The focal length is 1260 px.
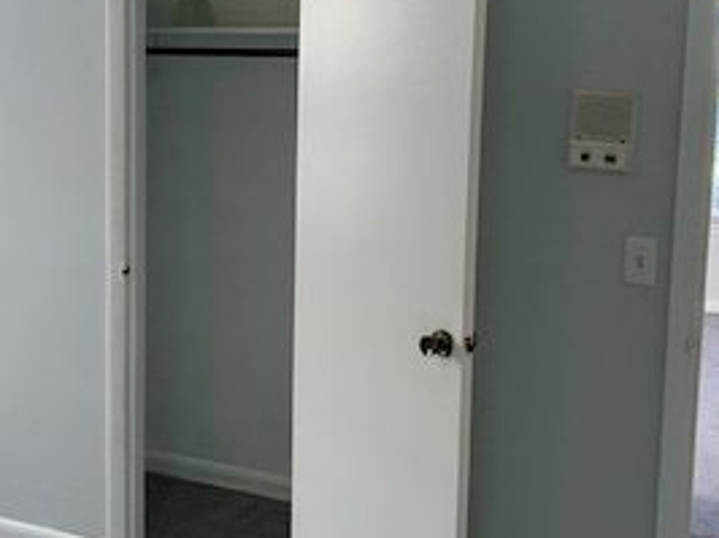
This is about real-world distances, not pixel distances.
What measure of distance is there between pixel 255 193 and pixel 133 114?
33.7 inches

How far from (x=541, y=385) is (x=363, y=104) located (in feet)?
2.75

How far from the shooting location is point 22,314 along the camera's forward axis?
385cm

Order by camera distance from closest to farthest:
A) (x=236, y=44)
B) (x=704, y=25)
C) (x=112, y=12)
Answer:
(x=704, y=25) → (x=112, y=12) → (x=236, y=44)

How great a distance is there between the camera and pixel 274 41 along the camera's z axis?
4181mm

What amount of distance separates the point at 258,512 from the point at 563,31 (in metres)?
2.07

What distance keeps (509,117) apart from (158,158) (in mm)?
1710

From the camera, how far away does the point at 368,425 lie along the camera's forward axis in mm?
3297

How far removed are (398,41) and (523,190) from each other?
19.2 inches

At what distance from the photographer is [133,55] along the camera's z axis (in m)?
3.57

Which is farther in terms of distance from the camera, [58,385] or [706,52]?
[58,385]

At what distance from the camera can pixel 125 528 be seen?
3.85 m

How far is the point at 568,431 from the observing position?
3.28 m

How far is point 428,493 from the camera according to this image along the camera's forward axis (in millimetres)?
3184

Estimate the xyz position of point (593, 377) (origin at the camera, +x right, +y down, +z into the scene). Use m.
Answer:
(0.56, 0.26, 3.23)

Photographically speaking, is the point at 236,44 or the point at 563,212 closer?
the point at 563,212

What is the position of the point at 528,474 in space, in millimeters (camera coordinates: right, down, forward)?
(421, 522, 3341)

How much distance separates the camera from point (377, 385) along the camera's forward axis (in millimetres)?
3256

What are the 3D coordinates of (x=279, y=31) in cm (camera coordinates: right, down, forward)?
(-26, -78, 410)

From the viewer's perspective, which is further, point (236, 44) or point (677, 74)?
point (236, 44)

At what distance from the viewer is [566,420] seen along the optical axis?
10.7ft

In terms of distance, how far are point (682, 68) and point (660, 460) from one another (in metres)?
0.94

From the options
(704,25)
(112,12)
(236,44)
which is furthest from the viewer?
(236,44)
